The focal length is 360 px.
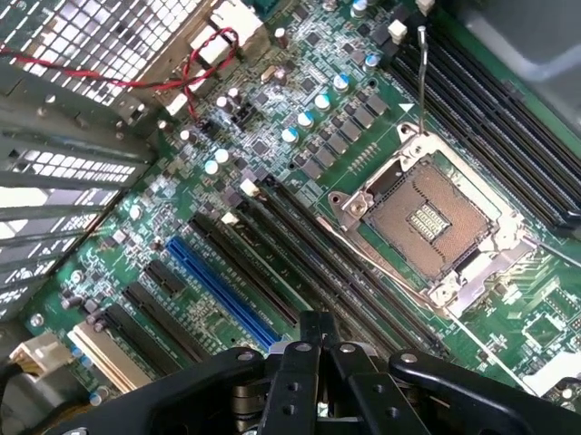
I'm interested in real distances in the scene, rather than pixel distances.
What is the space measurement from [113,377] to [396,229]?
19.2cm

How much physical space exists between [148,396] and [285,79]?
0.179 metres

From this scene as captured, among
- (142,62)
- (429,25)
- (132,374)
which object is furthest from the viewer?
(132,374)

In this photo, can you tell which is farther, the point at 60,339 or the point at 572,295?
the point at 60,339

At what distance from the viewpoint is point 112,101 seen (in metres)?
0.181

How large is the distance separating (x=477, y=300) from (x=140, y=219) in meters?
0.211

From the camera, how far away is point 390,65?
0.199m

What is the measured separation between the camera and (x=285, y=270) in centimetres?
21.4

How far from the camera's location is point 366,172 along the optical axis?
0.209m

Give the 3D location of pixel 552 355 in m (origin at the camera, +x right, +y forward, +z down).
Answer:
(0.152, 0.205, 0.078)

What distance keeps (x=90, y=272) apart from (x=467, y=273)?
0.761ft

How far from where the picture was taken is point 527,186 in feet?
0.659

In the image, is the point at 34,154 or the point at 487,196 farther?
the point at 487,196

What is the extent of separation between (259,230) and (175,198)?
5.7 cm

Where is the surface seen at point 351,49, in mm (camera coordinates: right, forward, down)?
(36, 206, -100)

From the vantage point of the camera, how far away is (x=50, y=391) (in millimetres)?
224

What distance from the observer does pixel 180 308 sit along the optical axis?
226mm

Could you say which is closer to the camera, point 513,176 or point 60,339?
point 513,176

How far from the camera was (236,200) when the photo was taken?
197mm

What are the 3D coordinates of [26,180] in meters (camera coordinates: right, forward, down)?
(-0.107, 0.144, -0.017)

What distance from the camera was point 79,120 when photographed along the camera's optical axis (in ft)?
0.545

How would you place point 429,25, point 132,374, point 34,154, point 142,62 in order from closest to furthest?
point 34,154 → point 142,62 → point 429,25 → point 132,374

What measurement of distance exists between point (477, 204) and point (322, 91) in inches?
4.36
